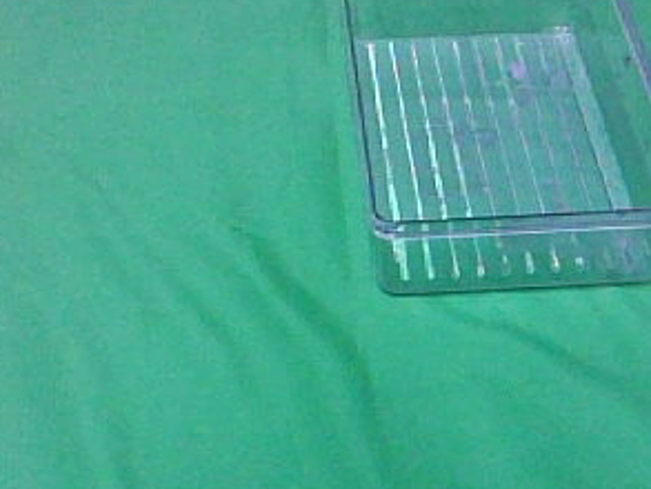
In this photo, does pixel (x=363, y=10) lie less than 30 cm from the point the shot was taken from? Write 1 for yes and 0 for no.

0

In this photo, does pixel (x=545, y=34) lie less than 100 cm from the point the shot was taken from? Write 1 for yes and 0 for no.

1

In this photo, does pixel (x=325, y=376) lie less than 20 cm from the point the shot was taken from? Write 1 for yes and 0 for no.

0

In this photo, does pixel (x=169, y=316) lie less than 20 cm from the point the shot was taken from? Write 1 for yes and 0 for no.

0

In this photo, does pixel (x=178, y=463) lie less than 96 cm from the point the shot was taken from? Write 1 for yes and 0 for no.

1

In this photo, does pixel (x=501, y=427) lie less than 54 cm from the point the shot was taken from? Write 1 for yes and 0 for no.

1

